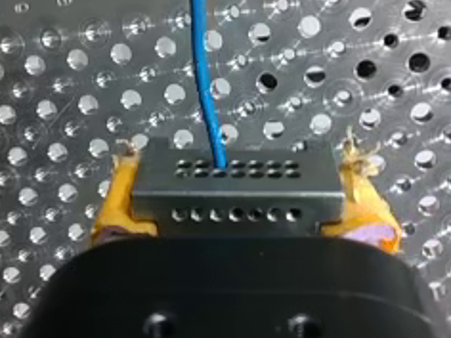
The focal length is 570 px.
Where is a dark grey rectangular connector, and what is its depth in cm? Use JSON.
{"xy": [274, 195], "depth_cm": 11.5}
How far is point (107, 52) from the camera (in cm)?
24.5
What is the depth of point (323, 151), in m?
0.13
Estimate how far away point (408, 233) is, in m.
0.24
